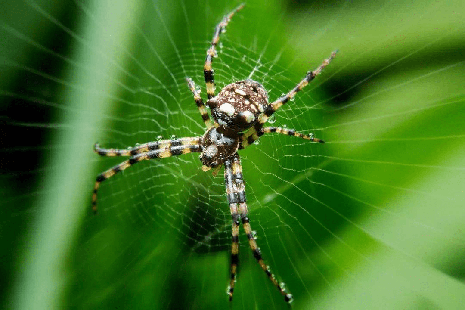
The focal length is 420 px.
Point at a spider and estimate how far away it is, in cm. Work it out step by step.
Location: (222, 144)
Opposite edges: (229, 299), (240, 6)
Span in pixels = sqrt((240 - 229)**2 + (299 - 6)**2) = 293 px
Actual span ~ 4.0 cm
Distance from the camera = focal length * actual span / span in pixels = 420 * 4.0 / 293 = 5.7 cm
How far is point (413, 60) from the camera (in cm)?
4.2
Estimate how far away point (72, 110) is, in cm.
4.5
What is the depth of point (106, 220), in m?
0.05
